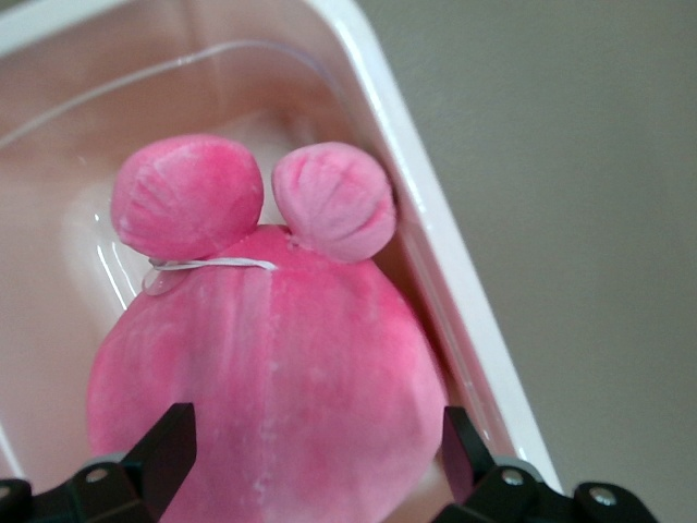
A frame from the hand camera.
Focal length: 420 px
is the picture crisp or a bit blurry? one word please blurry
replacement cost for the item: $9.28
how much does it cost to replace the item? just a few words $9.28 to replace
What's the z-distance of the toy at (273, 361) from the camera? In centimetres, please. About 17.3 centimetres from the camera.
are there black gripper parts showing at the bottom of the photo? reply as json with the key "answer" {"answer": "yes"}
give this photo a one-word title plush
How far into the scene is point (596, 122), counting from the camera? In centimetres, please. It's roughly 29.8 centimetres from the lens.
